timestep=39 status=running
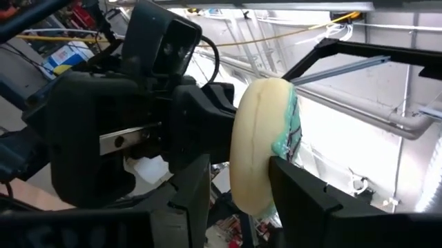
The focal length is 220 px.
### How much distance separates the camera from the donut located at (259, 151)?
About 108 millimeters from the camera.

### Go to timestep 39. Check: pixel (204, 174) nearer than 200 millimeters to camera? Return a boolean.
true

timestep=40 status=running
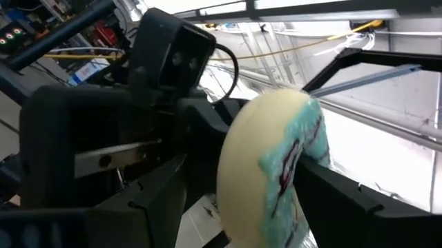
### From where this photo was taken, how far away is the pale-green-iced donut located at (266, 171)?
Looks like 80 millimeters.

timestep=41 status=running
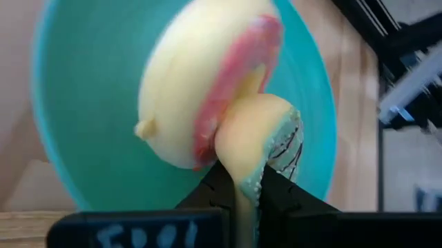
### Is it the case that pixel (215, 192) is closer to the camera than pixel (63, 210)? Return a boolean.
true

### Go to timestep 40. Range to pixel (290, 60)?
3184 millimeters or so.

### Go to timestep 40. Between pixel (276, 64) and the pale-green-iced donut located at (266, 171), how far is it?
3590 millimeters

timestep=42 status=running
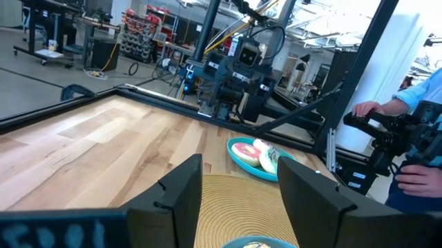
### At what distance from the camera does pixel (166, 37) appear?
Maybe 3707 millimeters.

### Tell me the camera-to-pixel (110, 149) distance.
359 millimeters from the camera.

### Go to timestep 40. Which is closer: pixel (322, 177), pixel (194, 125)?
Pixel (322, 177) is nearer the lens.

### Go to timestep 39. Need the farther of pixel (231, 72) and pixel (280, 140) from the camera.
Probably pixel (231, 72).

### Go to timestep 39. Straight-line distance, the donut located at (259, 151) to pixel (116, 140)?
Around 74 millimeters.

